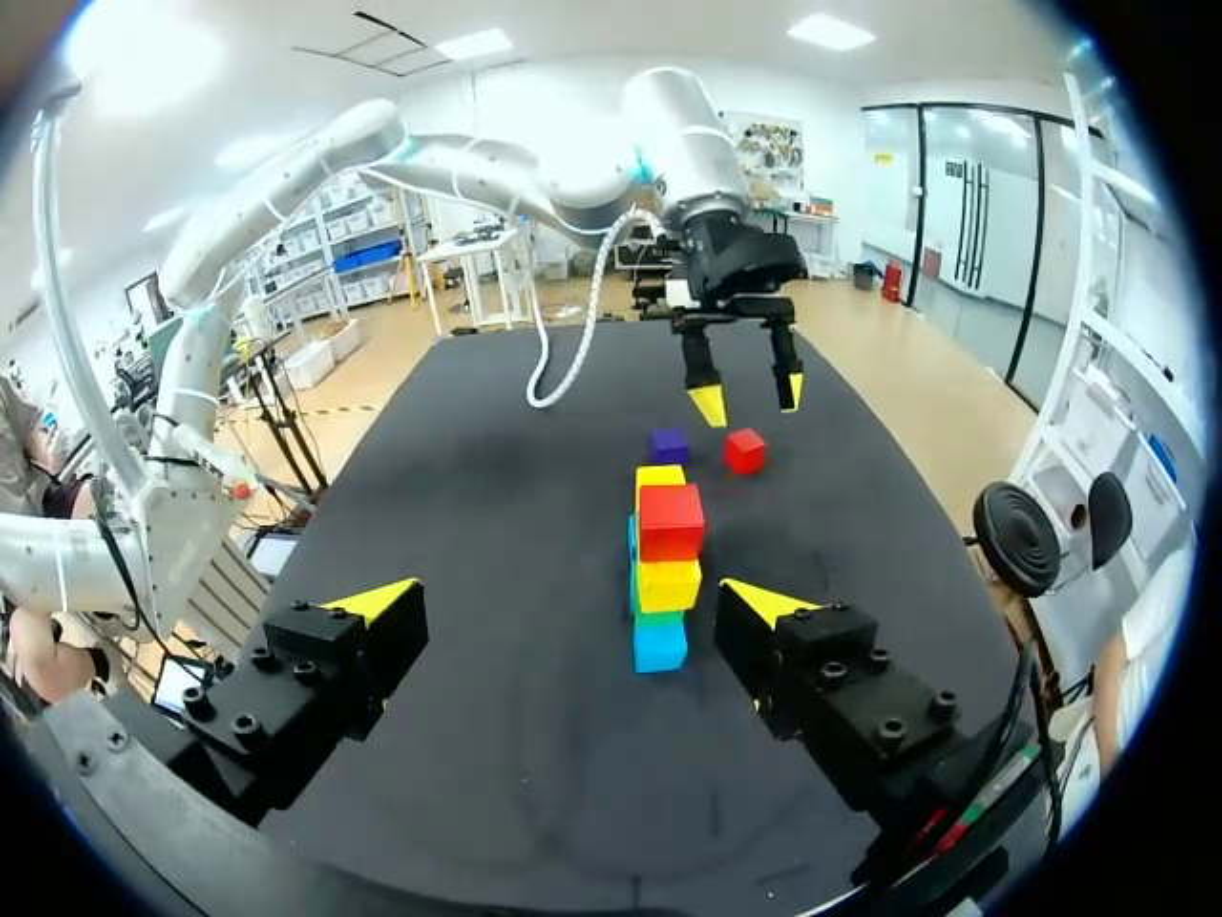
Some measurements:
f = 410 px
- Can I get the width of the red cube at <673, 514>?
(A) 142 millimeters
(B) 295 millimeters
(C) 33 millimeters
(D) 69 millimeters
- (C)
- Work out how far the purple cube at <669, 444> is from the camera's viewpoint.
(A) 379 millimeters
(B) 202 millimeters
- (A)
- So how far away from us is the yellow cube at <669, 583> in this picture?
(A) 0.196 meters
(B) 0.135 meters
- (A)
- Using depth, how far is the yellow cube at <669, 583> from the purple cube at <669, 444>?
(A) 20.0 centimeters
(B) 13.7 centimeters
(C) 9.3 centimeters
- (A)
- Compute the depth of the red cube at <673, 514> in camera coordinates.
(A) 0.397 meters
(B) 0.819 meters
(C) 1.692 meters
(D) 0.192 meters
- (D)
